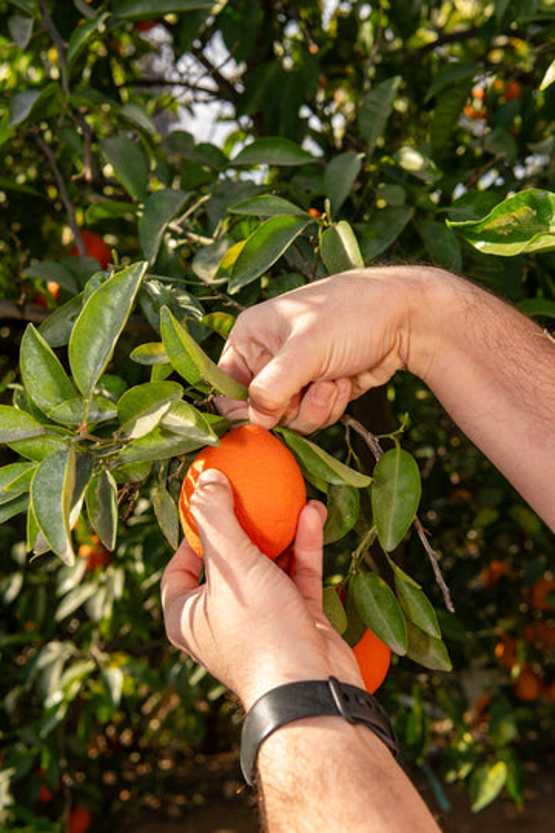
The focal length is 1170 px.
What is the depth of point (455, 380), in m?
0.746
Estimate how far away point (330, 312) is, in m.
0.655
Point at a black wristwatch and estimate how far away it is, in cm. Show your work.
Pixel: (310, 707)
Edges: (244, 725), (376, 702)
Span in the image = sqrt((376 - 244)^2 + (725 - 702)^2) = 134 px
True span ≈ 6.8 cm
Distance = focal length * true span / span in the image = 1170 * 6.8 / 134 = 59.4 cm
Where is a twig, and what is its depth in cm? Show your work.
Pixel: (417, 520)
Edges: (346, 414), (454, 611)
Span in the image = sqrt((454 - 346)^2 + (611 - 414)^2) = 225 px
True span ≈ 13.2 cm
Distance = focal length * true span / span in the image = 1170 * 13.2 / 225 = 68.6 cm
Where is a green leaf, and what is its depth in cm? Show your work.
Pixel: (102, 326)
Edges: (76, 383), (133, 264)
Span in the image = sqrt((133 - 76)^2 + (383 - 264)^2) = 132 px
True span ≈ 6.8 cm
Distance = focal length * true span / span in the image = 1170 * 6.8 / 132 = 60.3 cm
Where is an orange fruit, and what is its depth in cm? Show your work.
Pixel: (252, 488)
Edges: (218, 446), (292, 540)
Span in the image = sqrt((292 - 218)^2 + (540 - 446)^2) = 120 px
True span ≈ 6.5 cm
Distance = focal length * true span / span in the image = 1170 * 6.5 / 120 = 63.4 cm
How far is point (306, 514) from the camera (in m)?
0.649
